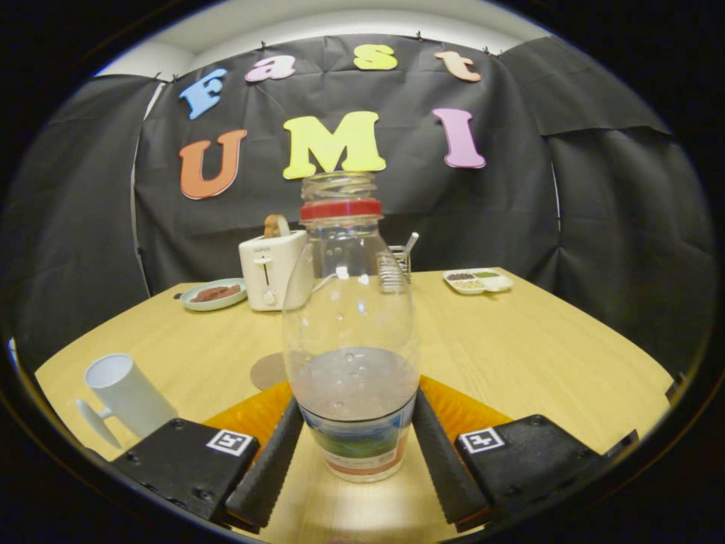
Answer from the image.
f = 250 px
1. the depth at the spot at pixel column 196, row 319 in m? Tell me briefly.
Its depth is about 0.428 m.
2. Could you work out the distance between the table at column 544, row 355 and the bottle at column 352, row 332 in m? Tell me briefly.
Roughly 0.333 m in a straight line.
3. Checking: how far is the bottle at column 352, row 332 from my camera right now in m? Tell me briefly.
Roughly 0.089 m from the viewpoint.
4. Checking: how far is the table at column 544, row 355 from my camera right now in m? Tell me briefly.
0.261 m from the camera.
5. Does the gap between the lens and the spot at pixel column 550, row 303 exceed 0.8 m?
Nope
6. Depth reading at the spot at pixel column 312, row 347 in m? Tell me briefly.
It's 0.091 m away.
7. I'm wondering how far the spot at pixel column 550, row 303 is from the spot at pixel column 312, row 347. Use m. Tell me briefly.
Somewhere around 0.522 m.
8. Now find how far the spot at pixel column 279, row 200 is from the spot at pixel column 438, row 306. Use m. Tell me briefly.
I get 0.626 m.
